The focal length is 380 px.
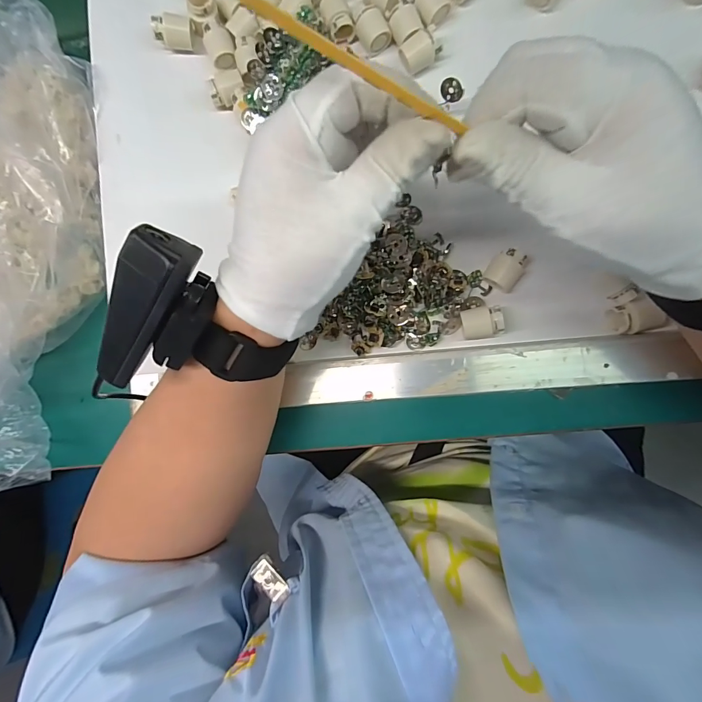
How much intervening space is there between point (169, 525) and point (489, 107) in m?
0.265

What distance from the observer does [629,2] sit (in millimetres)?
249

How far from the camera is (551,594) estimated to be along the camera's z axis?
183mm

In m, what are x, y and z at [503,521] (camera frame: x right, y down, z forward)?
(0.089, 0.098, 0.227)

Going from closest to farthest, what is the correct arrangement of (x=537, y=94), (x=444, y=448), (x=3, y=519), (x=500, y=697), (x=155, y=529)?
(x=537, y=94), (x=500, y=697), (x=155, y=529), (x=444, y=448), (x=3, y=519)

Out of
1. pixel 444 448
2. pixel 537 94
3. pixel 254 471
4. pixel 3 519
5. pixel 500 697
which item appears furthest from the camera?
pixel 3 519

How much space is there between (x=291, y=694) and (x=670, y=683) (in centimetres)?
14.9

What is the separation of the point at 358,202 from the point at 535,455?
0.885ft

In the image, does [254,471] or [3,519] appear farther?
[3,519]

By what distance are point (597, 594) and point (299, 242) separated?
8.09 inches

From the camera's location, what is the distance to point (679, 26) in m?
0.249

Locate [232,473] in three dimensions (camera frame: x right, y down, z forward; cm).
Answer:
(-7.4, 7.5, 24.2)

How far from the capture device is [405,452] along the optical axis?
401 mm

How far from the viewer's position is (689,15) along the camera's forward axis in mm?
247

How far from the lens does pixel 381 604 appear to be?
19.5cm

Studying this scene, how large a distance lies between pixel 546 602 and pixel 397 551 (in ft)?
0.240

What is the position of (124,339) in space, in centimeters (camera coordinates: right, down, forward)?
(-10.0, -0.6, 16.9)

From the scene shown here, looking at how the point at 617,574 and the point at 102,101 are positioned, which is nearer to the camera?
the point at 617,574

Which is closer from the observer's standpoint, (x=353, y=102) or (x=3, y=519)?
(x=353, y=102)

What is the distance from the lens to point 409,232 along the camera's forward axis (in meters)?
0.268

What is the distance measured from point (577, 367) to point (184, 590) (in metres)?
0.273

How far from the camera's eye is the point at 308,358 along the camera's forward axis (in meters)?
0.283

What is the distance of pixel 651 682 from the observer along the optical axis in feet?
0.484
